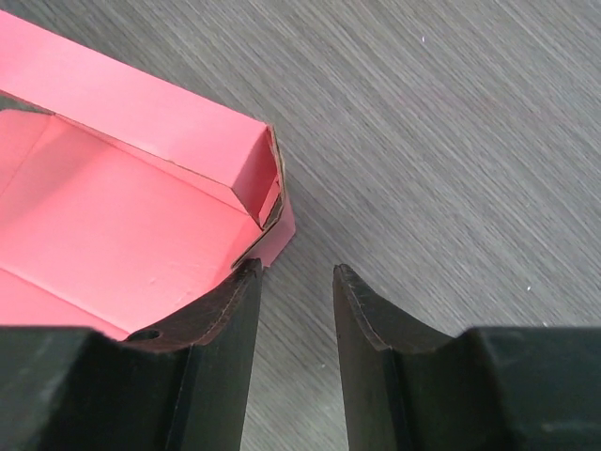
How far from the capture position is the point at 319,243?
7.60 inches

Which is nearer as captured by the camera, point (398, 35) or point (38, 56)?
point (38, 56)

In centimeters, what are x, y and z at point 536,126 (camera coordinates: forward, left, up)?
(21.0, -13.6, 5.7)

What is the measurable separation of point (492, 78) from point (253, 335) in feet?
0.645

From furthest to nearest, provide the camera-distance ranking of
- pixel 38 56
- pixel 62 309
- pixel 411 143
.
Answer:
pixel 411 143, pixel 62 309, pixel 38 56

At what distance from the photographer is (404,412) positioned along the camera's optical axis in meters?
0.058

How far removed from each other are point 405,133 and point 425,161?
19 millimetres

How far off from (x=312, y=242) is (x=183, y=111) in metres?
0.103

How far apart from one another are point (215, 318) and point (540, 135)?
21.3 centimetres

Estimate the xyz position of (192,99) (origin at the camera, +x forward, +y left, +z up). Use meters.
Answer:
(0.109, 0.032, 0.037)

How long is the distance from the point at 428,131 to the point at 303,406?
0.161 m

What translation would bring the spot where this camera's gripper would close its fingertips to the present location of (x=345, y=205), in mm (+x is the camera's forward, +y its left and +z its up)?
(47, -26, 28)

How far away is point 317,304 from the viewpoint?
189mm

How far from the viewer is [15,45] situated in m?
0.110

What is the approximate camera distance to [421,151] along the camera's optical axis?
8.01 inches

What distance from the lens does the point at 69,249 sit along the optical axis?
0.592 ft

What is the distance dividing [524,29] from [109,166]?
0.816ft

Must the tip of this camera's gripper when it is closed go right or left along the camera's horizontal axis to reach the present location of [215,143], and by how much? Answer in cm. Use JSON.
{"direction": "left", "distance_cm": 2.2}

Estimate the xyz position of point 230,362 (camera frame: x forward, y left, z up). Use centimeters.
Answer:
(8.9, 1.7, -3.3)

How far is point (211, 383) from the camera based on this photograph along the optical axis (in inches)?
2.79

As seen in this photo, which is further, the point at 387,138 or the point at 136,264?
the point at 387,138

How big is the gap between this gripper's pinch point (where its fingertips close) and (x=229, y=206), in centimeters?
5.9

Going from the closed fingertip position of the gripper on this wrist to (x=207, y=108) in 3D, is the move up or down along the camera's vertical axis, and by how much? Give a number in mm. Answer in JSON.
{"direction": "up", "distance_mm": 53}

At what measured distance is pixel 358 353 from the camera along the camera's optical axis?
83 mm

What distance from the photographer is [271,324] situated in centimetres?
18.6

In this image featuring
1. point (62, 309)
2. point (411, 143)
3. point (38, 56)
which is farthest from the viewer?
point (411, 143)
